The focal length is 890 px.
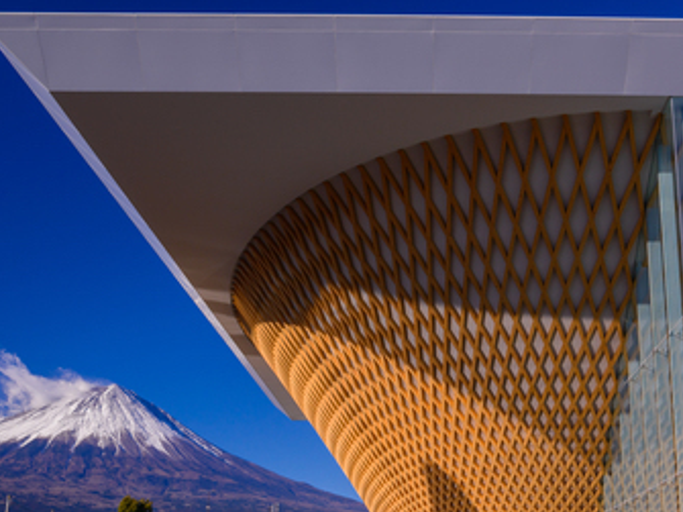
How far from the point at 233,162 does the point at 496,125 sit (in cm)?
564

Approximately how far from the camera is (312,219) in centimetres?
2199

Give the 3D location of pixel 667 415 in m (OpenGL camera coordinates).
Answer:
(5.83, -2.85, -15.32)

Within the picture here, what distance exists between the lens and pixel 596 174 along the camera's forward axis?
1776cm

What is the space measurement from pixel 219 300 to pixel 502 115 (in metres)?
16.9

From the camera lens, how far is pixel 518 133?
57.6ft

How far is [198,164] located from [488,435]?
1110cm

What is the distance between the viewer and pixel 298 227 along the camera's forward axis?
22.6m

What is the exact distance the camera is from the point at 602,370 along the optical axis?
21.4m

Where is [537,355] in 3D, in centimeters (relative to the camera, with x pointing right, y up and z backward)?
(496, -254, -2212)

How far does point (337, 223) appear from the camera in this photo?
21.6 meters

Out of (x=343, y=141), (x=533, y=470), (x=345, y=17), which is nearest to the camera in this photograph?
(x=345, y=17)

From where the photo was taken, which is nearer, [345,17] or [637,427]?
[345,17]

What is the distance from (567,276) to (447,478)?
28.8ft

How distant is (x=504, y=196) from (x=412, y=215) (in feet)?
7.52

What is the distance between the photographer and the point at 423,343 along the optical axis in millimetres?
23301

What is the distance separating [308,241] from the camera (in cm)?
2279

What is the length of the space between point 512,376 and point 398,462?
6074 mm

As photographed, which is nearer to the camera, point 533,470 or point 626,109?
point 626,109

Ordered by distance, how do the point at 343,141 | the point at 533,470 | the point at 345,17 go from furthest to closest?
the point at 533,470 → the point at 343,141 → the point at 345,17

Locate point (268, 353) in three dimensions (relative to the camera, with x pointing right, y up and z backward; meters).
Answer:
(-2.56, -3.48, -32.04)

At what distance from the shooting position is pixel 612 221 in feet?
60.9

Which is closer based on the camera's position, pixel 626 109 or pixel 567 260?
pixel 626 109
